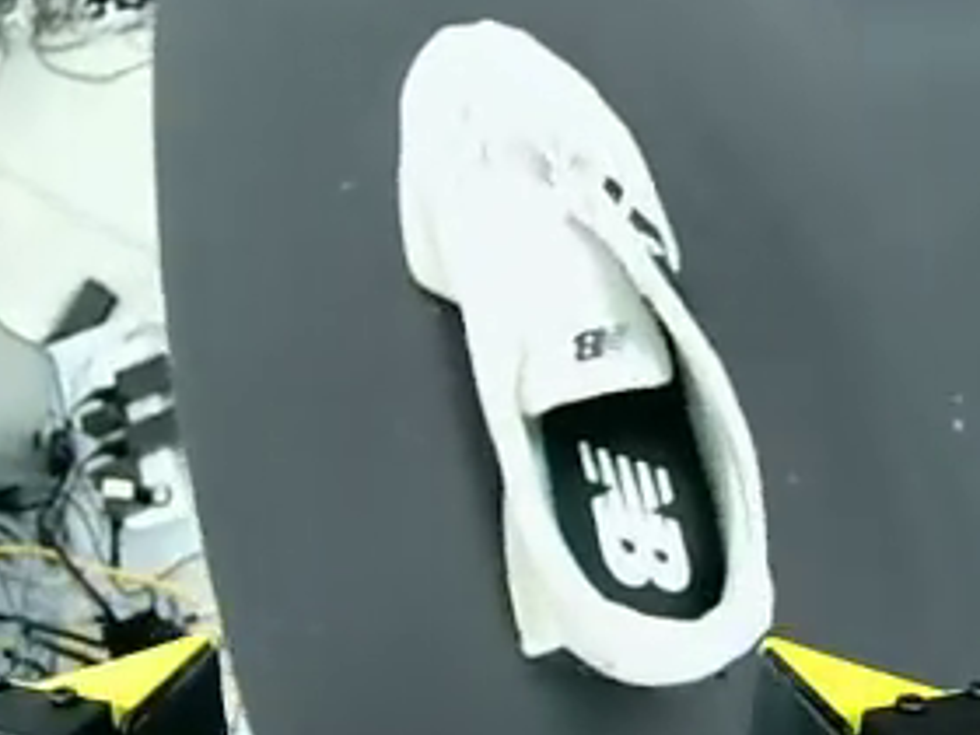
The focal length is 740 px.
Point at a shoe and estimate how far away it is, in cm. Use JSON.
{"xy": [575, 390], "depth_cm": 22.9}
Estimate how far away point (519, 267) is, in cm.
24.5
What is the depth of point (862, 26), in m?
0.376
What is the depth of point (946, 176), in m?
0.346
